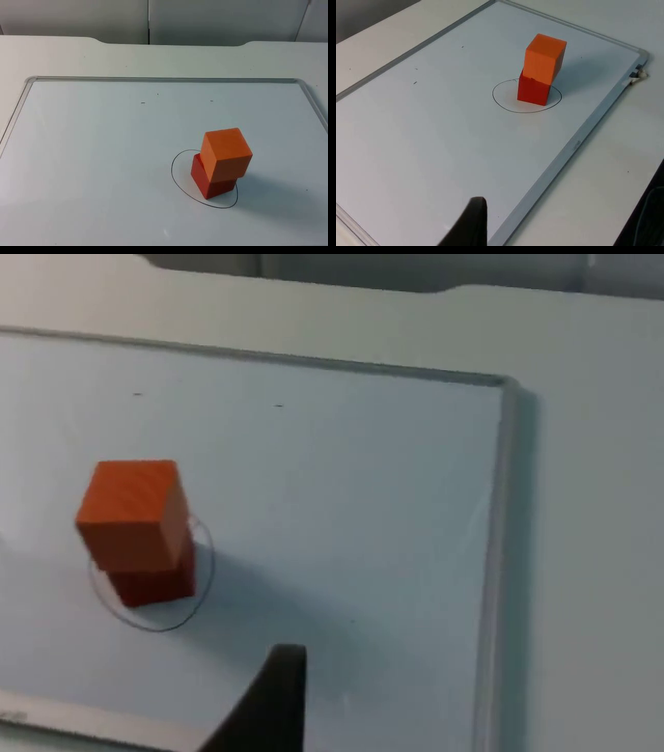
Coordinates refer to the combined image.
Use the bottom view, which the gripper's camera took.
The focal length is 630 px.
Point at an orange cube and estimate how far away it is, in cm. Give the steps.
Position in the image: (133, 515)
Opposite edges: (76, 516), (188, 516)
Apparent span = 188 − 76 = 112 px
Physical span ≈ 7.0 cm
Depth = focal length × physical span ÷ apparent span = 630 × 7.0 ÷ 112 = 39.4 cm
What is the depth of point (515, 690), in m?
0.40
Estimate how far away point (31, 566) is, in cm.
47.4
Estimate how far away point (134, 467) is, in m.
0.39
